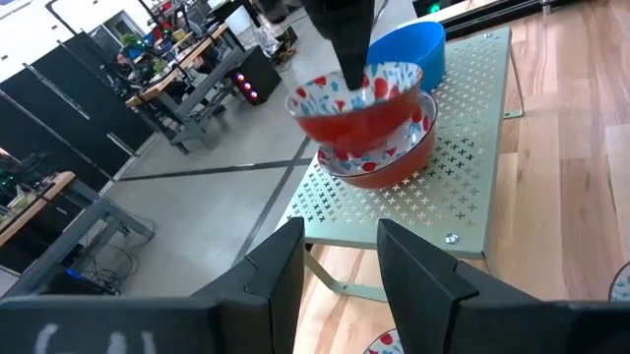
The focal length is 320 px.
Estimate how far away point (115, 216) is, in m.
2.527
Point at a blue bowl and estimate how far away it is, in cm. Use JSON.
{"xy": [411, 44], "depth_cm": 41.9}
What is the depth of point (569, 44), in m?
0.513
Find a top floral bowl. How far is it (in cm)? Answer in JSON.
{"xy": [348, 119], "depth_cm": 24.1}
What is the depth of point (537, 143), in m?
0.422
